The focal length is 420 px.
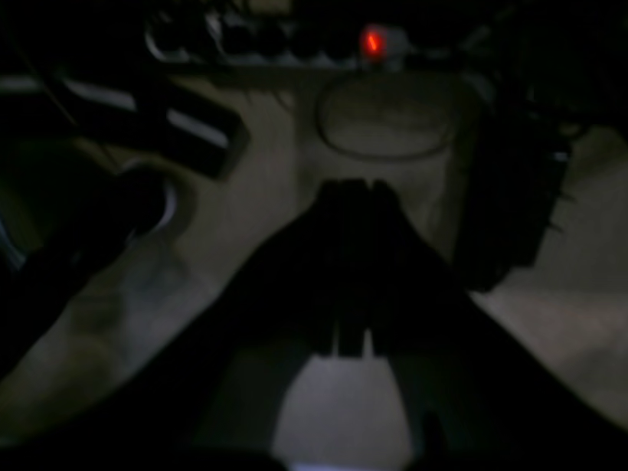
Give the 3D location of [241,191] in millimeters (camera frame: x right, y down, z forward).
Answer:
(-121, -74, 716)

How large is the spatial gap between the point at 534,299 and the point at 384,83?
0.470 m

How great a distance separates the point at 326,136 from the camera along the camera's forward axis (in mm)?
648

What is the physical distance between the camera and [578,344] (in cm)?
75.7

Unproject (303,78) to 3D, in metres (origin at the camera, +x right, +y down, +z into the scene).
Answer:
(-0.014, -0.230, 0.609)

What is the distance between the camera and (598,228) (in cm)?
65.0

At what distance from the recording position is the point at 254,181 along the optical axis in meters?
0.705

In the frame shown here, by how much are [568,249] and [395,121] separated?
1.213 ft

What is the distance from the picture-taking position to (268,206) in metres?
0.722

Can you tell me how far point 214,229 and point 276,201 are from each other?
0.131m

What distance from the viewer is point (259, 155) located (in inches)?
26.80

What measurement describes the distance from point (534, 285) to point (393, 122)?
0.389m

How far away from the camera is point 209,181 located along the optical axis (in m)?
0.717

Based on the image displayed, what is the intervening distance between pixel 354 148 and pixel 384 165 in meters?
0.056

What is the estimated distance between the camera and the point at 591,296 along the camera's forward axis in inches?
27.85

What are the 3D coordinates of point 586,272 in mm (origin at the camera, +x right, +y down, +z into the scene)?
(473, 64, 688)

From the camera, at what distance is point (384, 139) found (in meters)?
0.634

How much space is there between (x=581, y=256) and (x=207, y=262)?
0.664 m
